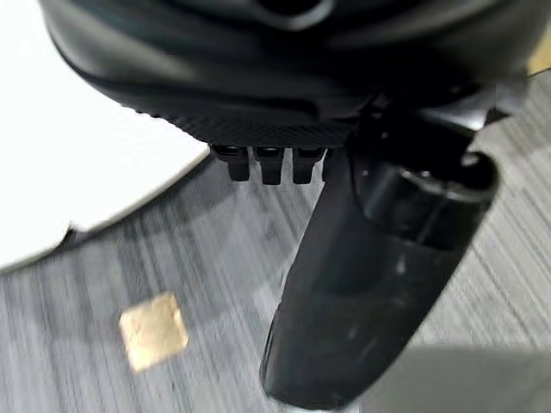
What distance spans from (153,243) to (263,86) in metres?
0.691

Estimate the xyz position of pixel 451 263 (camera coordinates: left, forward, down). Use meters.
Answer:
(-0.030, 0.049, 0.008)

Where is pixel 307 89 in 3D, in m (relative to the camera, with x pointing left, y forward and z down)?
(-0.003, 0.050, -0.025)

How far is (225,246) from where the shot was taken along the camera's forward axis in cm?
65.3

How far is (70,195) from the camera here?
283 mm

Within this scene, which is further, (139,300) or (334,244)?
(139,300)

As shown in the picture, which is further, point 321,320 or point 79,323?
point 79,323

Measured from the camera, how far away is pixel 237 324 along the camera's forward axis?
59.2 cm

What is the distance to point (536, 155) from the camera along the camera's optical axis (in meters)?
0.819

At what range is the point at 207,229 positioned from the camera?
26.27 inches

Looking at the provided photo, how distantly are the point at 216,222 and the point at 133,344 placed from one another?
32.1 centimetres

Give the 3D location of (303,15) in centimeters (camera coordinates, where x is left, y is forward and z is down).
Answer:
(-0.2, 4.0, -3.1)

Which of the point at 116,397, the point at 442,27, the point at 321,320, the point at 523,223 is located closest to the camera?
the point at 442,27

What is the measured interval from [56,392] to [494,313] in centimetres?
98.1

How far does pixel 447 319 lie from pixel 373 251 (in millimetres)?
703

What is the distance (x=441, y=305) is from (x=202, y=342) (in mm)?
558

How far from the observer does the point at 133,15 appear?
0.134ft

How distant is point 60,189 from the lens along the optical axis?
0.285 meters

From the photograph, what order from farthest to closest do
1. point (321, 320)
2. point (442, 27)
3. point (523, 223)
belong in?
point (523, 223)
point (321, 320)
point (442, 27)

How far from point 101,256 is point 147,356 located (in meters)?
0.262

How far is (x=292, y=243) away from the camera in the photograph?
663mm

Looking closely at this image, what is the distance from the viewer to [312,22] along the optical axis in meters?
0.041

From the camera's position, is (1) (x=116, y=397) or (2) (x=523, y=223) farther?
(2) (x=523, y=223)
